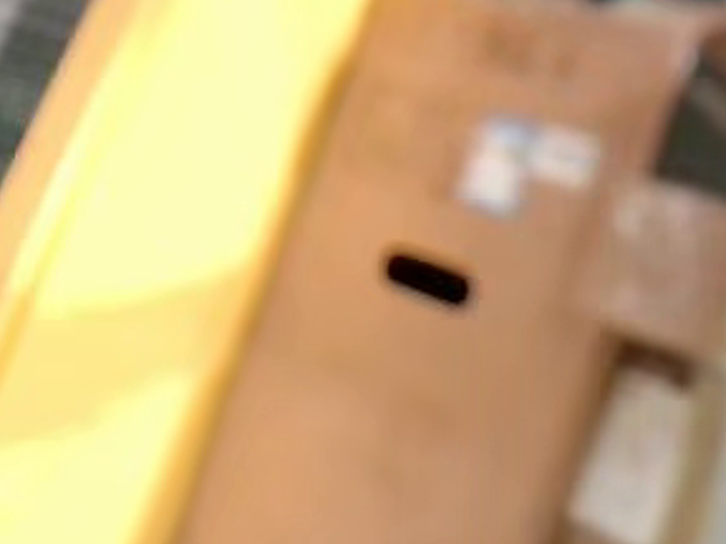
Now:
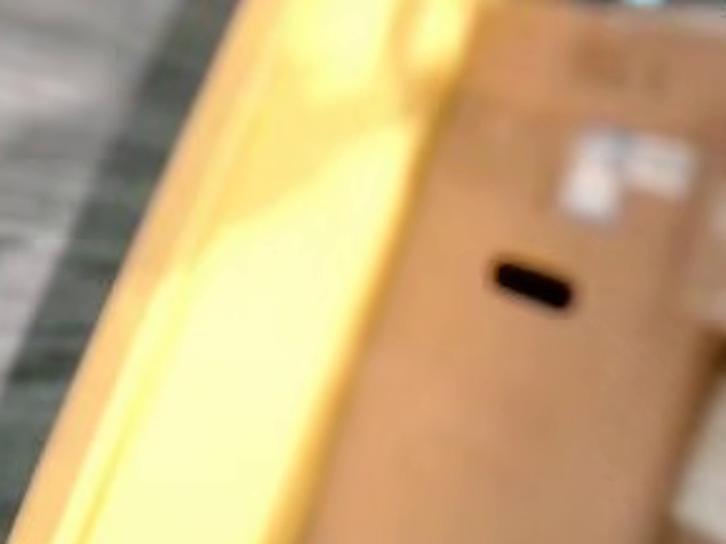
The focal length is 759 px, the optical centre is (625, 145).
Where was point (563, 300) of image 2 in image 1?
[458, 296]
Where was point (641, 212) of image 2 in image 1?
[543, 206]
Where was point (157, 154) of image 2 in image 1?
[13, 131]
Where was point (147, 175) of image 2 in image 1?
[1, 153]
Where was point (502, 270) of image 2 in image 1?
[395, 263]
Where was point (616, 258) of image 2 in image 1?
[515, 252]
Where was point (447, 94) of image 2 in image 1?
[339, 76]
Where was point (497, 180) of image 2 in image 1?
[395, 167]
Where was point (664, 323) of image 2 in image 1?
[562, 319]
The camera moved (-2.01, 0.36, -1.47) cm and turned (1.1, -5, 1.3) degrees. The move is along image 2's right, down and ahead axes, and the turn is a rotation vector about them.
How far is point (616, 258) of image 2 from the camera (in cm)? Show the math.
In image 1: (515, 252)
Lens distortion: small
Without the rotation = (515, 252) rotated by (-1.1, 5, -1.3) degrees = (584, 268)
Disparity in x = 584 - 616 = -32 px
Pixels from centre = 584 - 625 = -41 px
Depth = (focal length * move right - pixels from centre * move ahead) / disparity = (759 * (-2.01) - (-41) * (-1.47)) / (-32) = (-1525.59 - 60.27) / (-32) = -1585.86 / (-32) = 49.6 cm
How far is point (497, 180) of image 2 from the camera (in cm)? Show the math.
In image 1: (395, 167)
Lens distortion: small
Without the rotation = (395, 167) rotated by (-1.1, 5, -1.3) degrees = (466, 185)
Disparity in x = 466 - 497 = -31 px
Pixels from centre = 466 - 625 = -159 px
Depth = (focal length * move right - pixels from centre * move ahead) / disparity = (759 * (-2.01) - (-159) * (-1.47)) / (-31) = (-1525.59 - 233.73) / (-31) = -1759.32 / (-31) = 56.8 cm
